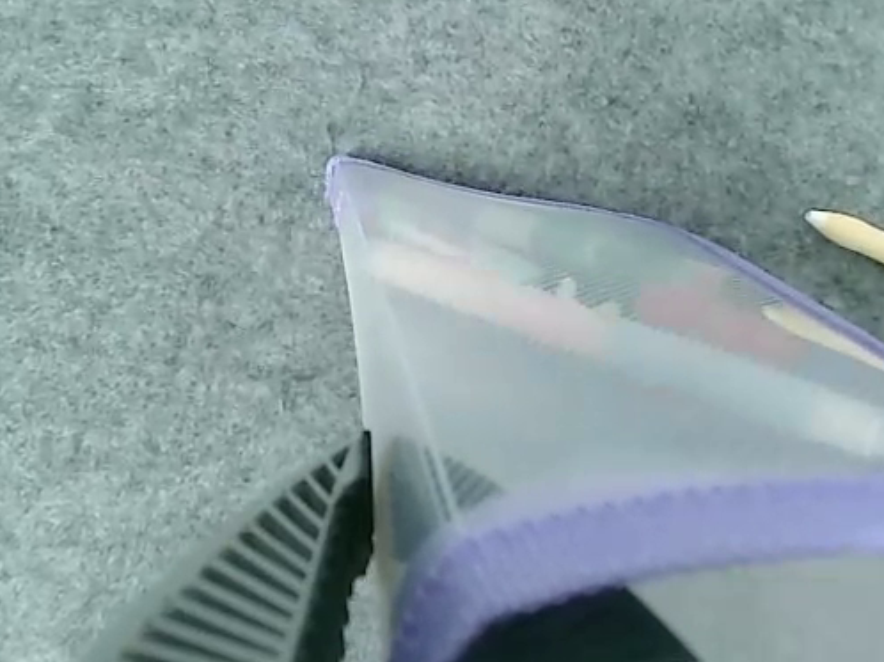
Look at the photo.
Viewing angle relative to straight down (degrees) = 7
